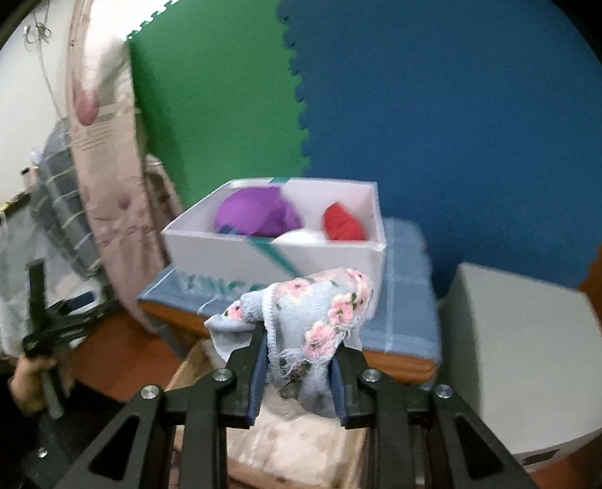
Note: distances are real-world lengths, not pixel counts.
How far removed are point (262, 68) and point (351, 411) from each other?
26.28 inches

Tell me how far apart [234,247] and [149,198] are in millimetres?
724

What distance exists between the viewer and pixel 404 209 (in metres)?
0.563

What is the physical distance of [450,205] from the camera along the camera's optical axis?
1.659 ft

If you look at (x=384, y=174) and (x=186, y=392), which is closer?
(x=186, y=392)

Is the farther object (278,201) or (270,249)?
(278,201)

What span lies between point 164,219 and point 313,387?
0.940 metres

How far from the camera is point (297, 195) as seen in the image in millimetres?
464

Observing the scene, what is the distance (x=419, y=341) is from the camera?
256mm

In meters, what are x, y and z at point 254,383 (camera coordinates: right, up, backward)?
(-0.015, -0.046, -0.070)

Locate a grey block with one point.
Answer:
[529,354]

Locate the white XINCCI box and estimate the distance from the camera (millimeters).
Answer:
(273, 255), 269 millimeters

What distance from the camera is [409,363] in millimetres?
239

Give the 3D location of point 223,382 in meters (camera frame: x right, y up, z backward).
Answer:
(-0.025, -0.044, -0.067)

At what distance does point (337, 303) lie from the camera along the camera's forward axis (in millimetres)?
100

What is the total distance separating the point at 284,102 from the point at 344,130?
169 mm

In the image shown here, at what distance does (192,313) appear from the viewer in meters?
0.314

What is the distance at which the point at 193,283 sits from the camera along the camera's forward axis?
0.337 metres

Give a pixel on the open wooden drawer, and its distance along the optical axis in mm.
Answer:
[300, 453], 305 mm

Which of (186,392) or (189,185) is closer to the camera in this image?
(186,392)
